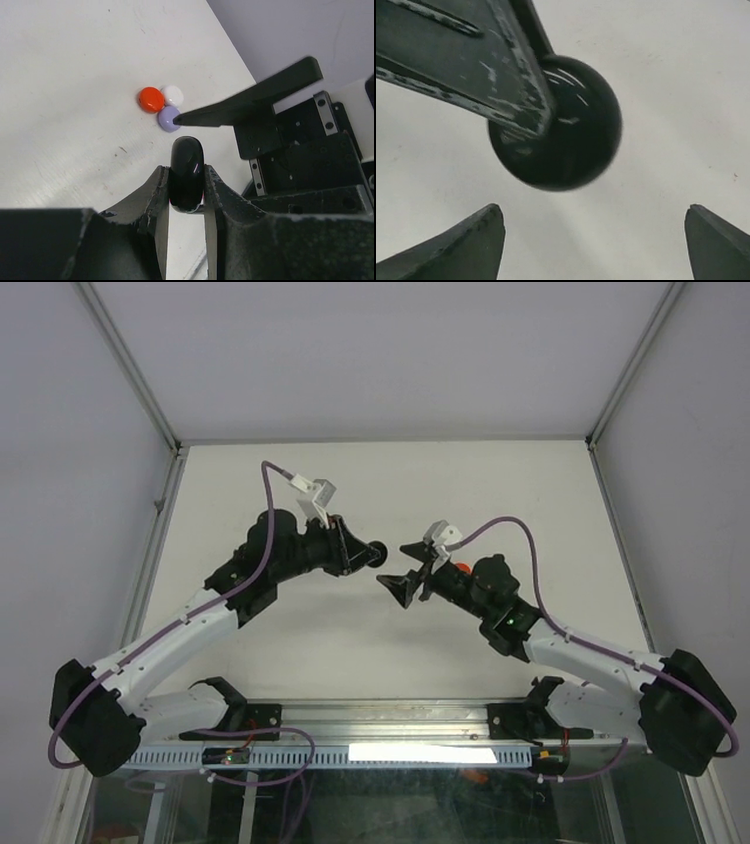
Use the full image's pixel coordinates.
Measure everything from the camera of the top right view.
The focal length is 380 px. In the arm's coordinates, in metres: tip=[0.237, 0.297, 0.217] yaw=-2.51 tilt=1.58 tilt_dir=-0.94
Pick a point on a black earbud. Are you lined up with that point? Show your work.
Black earbud: pixel (568, 136)
Going straight down, the gripper lands at: (595, 212)
Error right in the image ≈ -0.007 m
Error up in the image ≈ 0.008 m
Image right, in the arm's axes = (cos(yaw), sin(yaw)) = (cos(-2.51), sin(-2.51)) = (-0.807, -0.590)
Image up, in the arm's axes = (-sin(yaw), cos(yaw)) = (0.590, -0.807)
Move = error right · image right + error up · image up = -0.007 · (-0.807, -0.590) + 0.008 · (0.590, -0.807) = (0.010, -0.002) m
New position = tip + move = (0.237, 0.297) + (0.010, -0.002) = (0.247, 0.295) m
Length of the move = √(0.010² + (-0.002)²) = 0.010 m
Lined up (within 0.02 m)? 0.010 < 0.02, so yes
